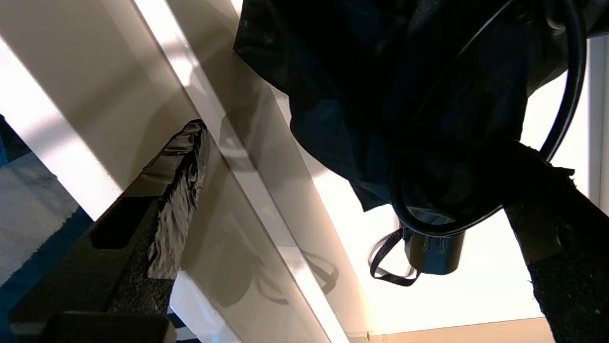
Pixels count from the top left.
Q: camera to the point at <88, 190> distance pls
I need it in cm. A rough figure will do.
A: Roughly 12 centimetres from the viewpoint.
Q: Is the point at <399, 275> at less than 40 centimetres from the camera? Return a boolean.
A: True
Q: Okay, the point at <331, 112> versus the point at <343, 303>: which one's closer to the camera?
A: Looks like the point at <331, 112>.
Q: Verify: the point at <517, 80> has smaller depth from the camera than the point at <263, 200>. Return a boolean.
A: True
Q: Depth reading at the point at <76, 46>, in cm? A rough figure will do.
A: Approximately 11 centimetres.
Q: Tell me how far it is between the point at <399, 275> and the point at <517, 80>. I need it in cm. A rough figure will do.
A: Straight line: 23 centimetres.
